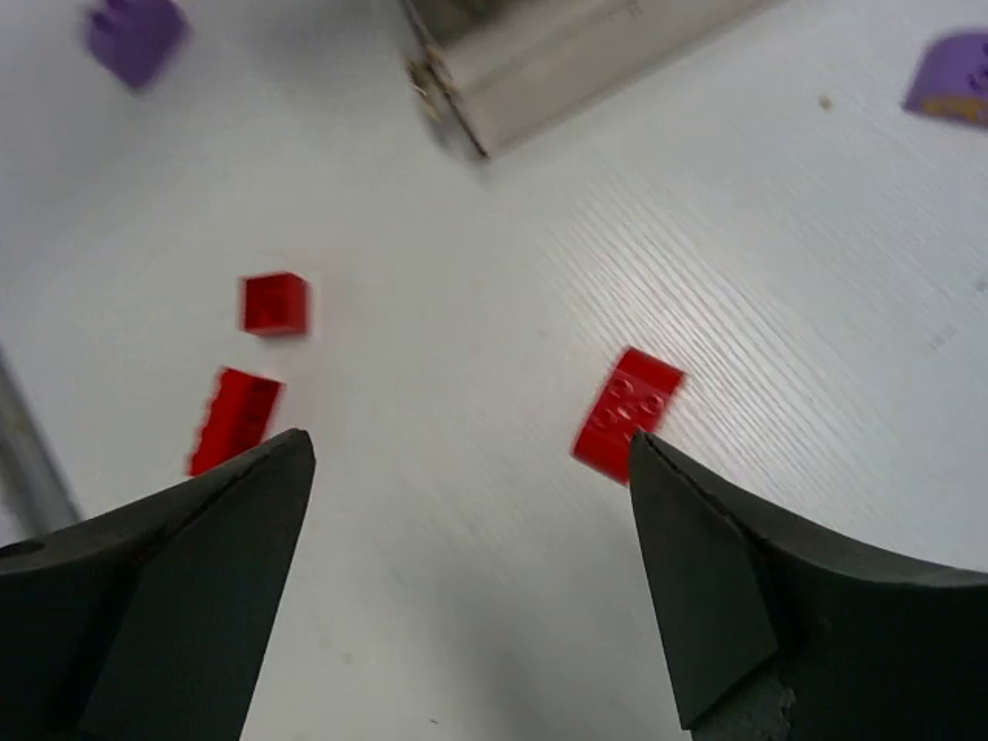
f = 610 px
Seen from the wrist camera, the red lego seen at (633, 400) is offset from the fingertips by 7.1 cm to the right.
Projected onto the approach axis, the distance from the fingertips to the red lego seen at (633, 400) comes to 9.2 cm.
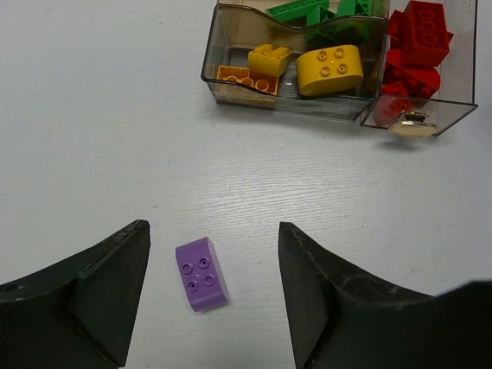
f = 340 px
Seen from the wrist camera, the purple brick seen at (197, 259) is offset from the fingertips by 1.9 cm to the left.
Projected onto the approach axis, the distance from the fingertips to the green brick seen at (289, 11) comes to 29.8 cm.
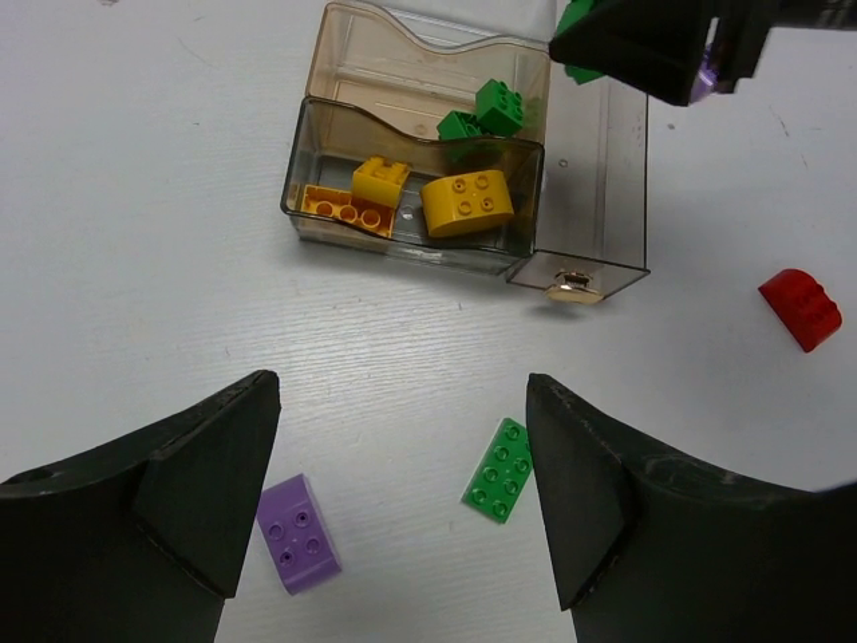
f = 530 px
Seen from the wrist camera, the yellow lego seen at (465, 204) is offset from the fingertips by 3.6 cm to the right.
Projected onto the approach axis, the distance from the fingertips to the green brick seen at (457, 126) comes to 27.1 cm.
